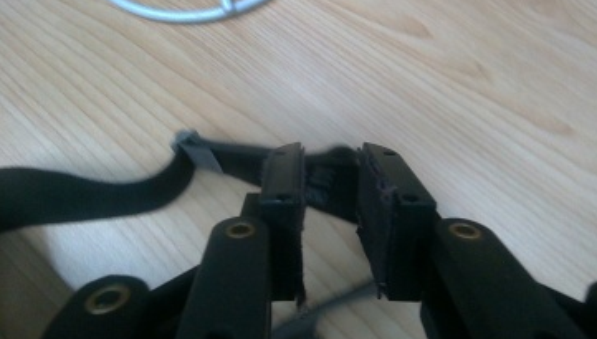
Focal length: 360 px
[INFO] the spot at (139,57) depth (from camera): 18.3 cm
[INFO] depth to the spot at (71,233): 15.9 cm
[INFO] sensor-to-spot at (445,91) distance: 18.1 cm
